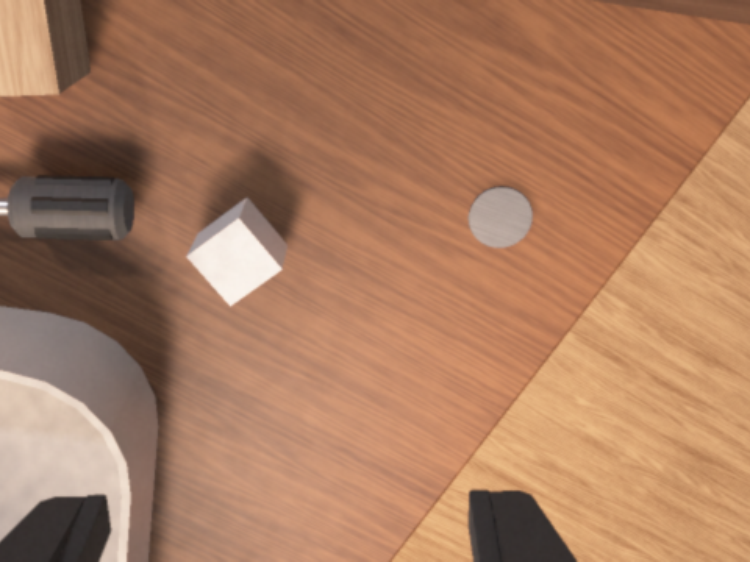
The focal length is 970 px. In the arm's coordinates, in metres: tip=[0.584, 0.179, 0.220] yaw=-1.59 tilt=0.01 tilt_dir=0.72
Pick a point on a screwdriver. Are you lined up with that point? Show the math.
Screwdriver: pixel (47, 206)
Spot straight below the gripper: (352, 64)
Offset right in the picture ≈ -0.113 m
Offset up in the picture ≈ -0.048 m
Picture right, in the arm's axes = (cos(yaw), sin(yaw)) = (cos(-1.59), sin(-1.59)) = (-0.019, -1.000)
Picture up, in the arm's axes = (-sin(yaw), cos(yaw)) = (1.000, -0.019)
Move = offset right × picture right + offset up × picture up = -0.113 × (-0.019, -1.000) + (-0.048) × (1.000, -0.019) = (-0.046, 0.114) m
New position = tip + move = (0.584, 0.179) + (-0.046, 0.114) = (0.538, 0.293) m
Distance to move = √((-0.046)² + 0.114²) = 0.123 m
Lined up (within 0.02 m)? 0.123 ≥ 0.02, so no
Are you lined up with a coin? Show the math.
Coin: pixel (500, 216)
Spot straight below the gripper: (352, 64)
Offset right in the picture ≈ 0.058 m
Offset up in the picture ≈ -0.060 m
Picture right, in the arm's axes = (cos(yaw), sin(yaw)) = (cos(-1.59), sin(-1.59)) = (-0.019, -1.000)
Picture up, in the arm's axes = (-sin(yaw), cos(yaw)) = (1.000, -0.019)
Move = offset right × picture right + offset up × picture up = 0.058 × (-0.019, -1.000) + (-0.060) × (1.000, -0.019) = (-0.061, -0.057) m
New position = tip + move = (0.584, 0.179) + (-0.061, -0.057) = (0.523, 0.122) m
Distance to move = √((-0.061)² + (-0.057)²) = 0.083 m
Lined up (within 0.02 m)? 0.083 ≥ 0.02, so no
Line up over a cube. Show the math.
Cube: pixel (238, 252)
Spot straight below the gripper: (352, 64)
Offset right in the picture ≈ -0.044 m
Offset up in the picture ≈ -0.066 m
Picture right, in the arm's axes = (cos(yaw), sin(yaw)) = (cos(-1.59), sin(-1.59)) = (-0.019, -1.000)
Picture up, in the arm's axes = (-sin(yaw), cos(yaw)) = (1.000, -0.019)
Move = offset right × picture right + offset up × picture up = -0.044 × (-0.019, -1.000) + (-0.066) × (1.000, -0.019) = (-0.065, 0.045) m
New position = tip + move = (0.584, 0.179) + (-0.065, 0.045) = (0.519, 0.224) m
Distance to move = √((-0.065)² + 0.045²) = 0.079 m
Already lined up (within 0.02 m)? 0.079 ≥ 0.02, so no
